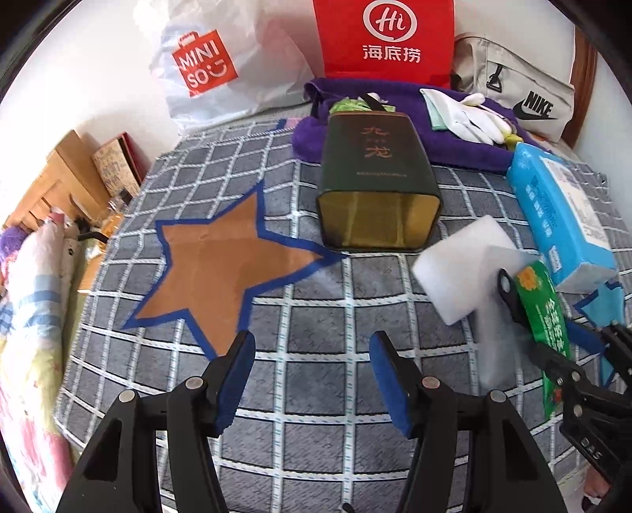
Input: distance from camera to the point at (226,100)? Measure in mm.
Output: approx. 282 millimeters
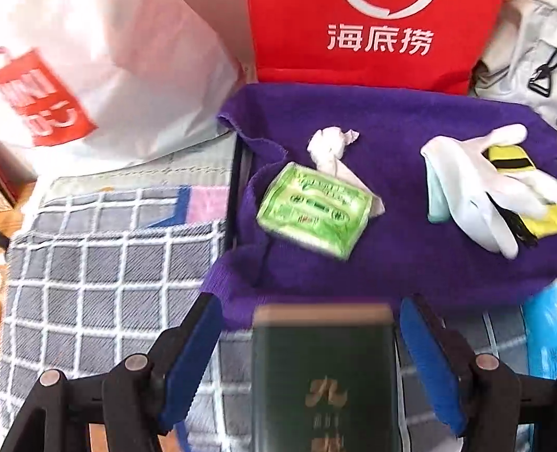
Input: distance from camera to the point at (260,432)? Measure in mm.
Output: approx. 143 millimeters
